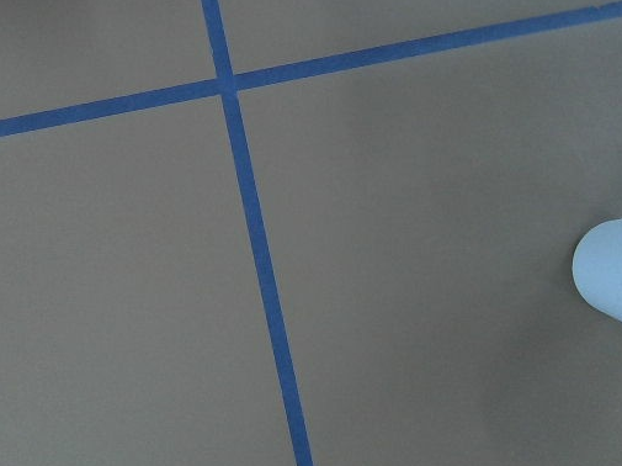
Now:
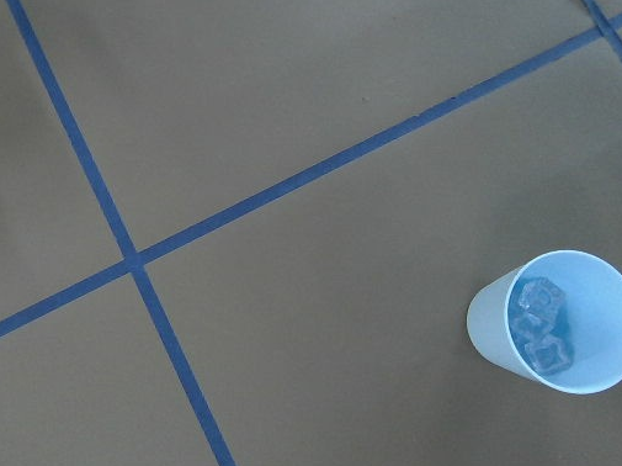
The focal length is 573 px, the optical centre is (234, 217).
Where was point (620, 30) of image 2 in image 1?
out of view
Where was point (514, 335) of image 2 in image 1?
out of view
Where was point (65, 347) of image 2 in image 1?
[128, 157]
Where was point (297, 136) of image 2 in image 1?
out of view
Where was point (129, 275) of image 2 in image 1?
[218, 98]
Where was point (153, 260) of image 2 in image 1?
[249, 88]
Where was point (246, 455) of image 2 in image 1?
[297, 324]
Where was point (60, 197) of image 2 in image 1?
out of view
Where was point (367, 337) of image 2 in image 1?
[461, 239]
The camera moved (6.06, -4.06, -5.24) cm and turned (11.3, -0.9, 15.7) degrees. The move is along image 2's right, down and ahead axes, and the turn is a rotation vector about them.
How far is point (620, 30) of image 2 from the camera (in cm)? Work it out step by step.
In image 1: out of view, so can't triangulate
Depth ≈ 44.1 cm
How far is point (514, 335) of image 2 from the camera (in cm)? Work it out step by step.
In image 1: out of view, so can't triangulate
Depth ≈ 36.6 cm
